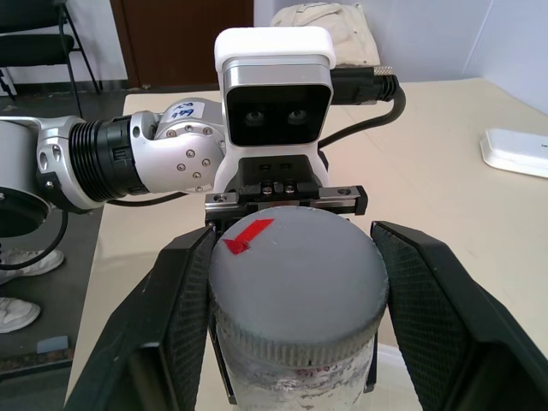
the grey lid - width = 1.7in.
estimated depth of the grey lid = 3.2in.
